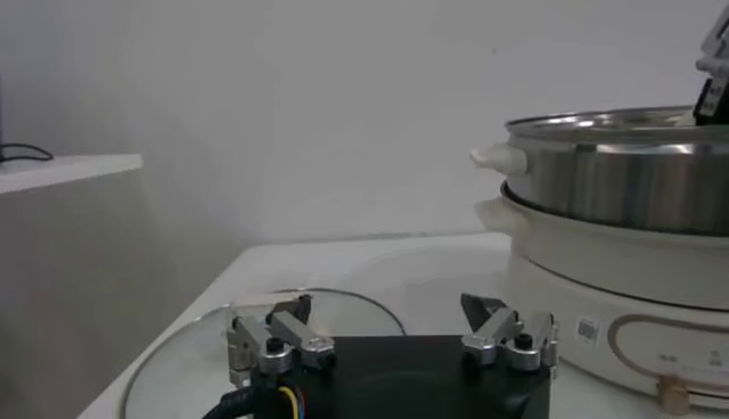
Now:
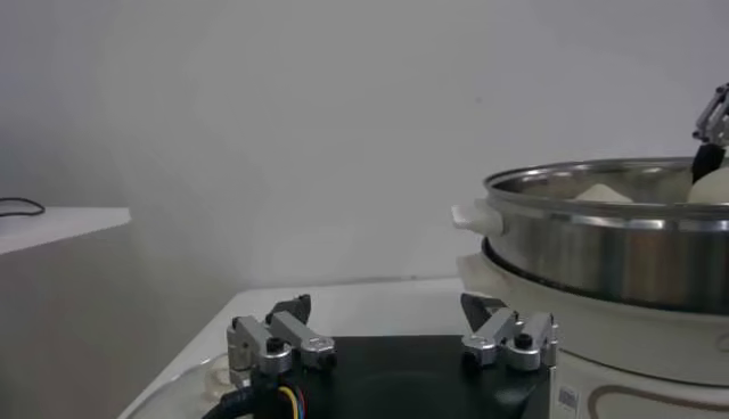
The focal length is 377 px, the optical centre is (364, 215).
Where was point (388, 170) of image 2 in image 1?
[399, 125]
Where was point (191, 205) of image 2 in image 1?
[199, 160]
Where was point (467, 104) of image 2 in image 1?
[481, 57]
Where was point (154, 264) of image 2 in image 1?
[161, 220]
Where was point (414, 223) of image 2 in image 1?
[423, 180]
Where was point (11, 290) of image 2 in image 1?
[19, 246]
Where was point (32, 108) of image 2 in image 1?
[32, 57]
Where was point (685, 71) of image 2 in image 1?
[707, 23]
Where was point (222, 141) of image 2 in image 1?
[230, 94]
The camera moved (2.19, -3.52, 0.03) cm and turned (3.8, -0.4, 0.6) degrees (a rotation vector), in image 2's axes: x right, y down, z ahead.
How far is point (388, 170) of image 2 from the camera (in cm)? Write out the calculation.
Match in image 1: (399, 125)
Lens distortion: small
Without the rotation = (399, 125) rotated by (-3.8, 0.4, -0.6) degrees = (400, 151)
Disparity in y = 151 - 170 = -19 px
Pixels from centre = 151 - 215 = -64 px
Depth = (focal length * move down - pixels from centre * move ahead) / disparity = (377 * (-3.52) - (-64) * 0.03) / (-19) = (-1327.04 - (-1.92)) / (-19) = -1325.12 / (-19) = 69.7 cm
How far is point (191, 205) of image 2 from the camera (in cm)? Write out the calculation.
Match in image 1: (199, 160)
Lens distortion: small
Without the rotation = (199, 160) rotated by (-3.8, 0.4, -0.6) degrees = (203, 187)
Disparity in y = 187 - 205 = -18 px
Pixels from centre = 187 - 215 = -28 px
Depth = (focal length * move down - pixels from centre * move ahead) / disparity = (377 * (-3.52) - (-28) * 0.03) / (-18) = (-1327.04 - (-0.84)) / (-18) = -1326.2 / (-18) = 73.7 cm
